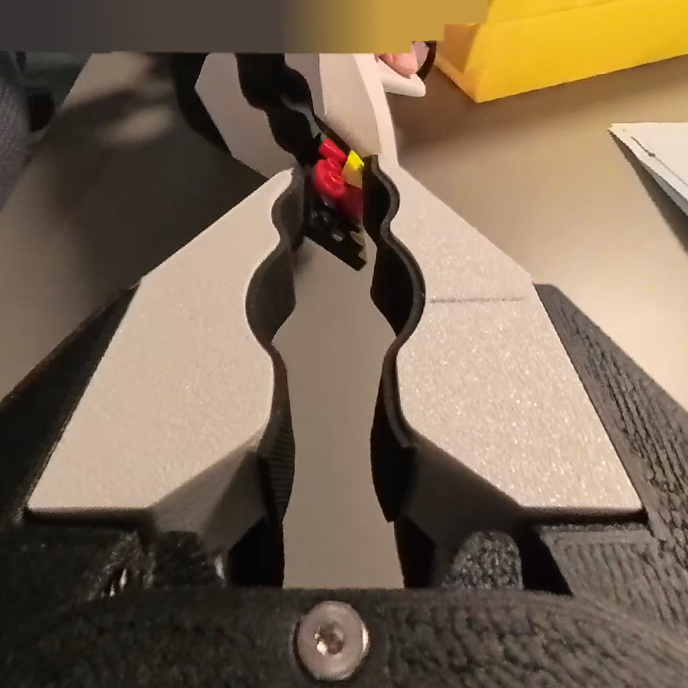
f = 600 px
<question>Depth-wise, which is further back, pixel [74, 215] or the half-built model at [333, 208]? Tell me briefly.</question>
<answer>Pixel [74, 215] is the farther one.</answer>
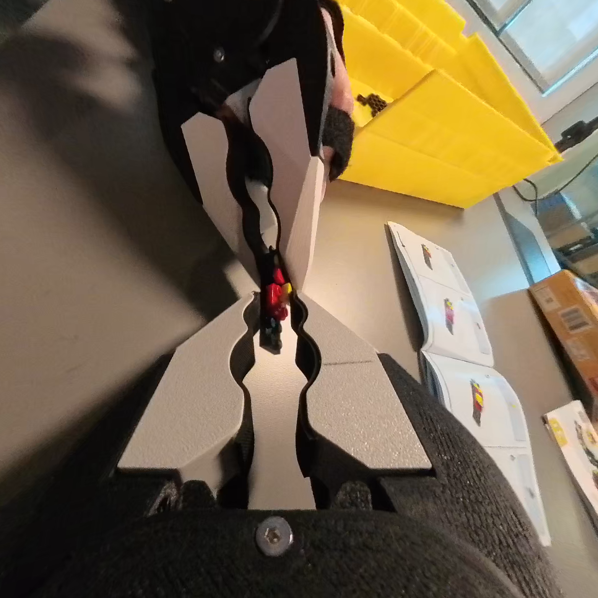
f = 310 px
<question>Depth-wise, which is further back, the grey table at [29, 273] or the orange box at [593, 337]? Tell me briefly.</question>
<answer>The orange box is the farther one.</answer>
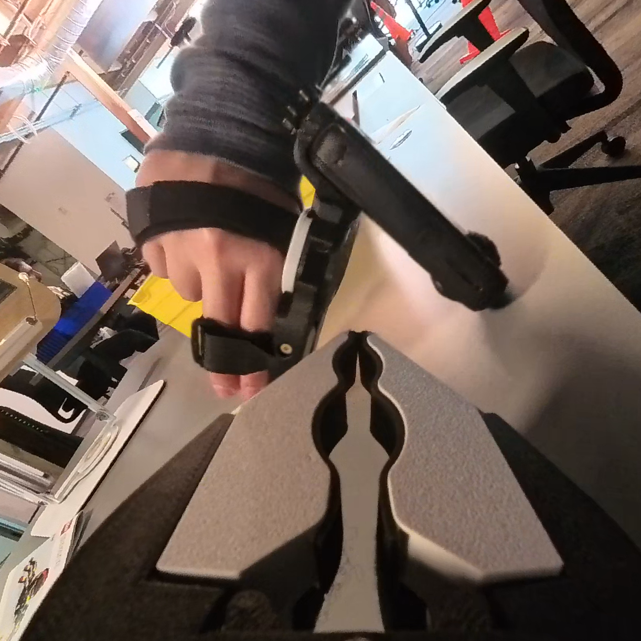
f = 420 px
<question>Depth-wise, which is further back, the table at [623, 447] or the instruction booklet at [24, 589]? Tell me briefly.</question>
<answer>The instruction booklet is the farther one.</answer>
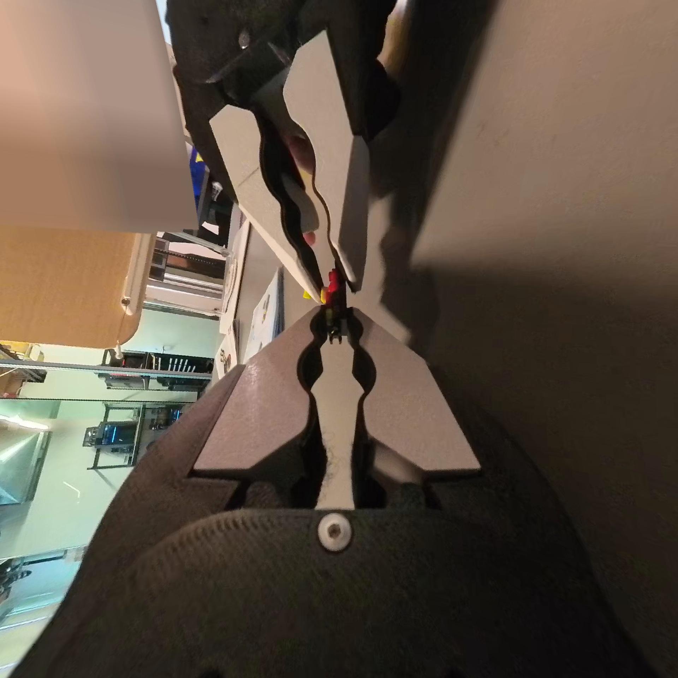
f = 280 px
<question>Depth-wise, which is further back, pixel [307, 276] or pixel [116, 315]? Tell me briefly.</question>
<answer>Pixel [116, 315] is the farther one.</answer>
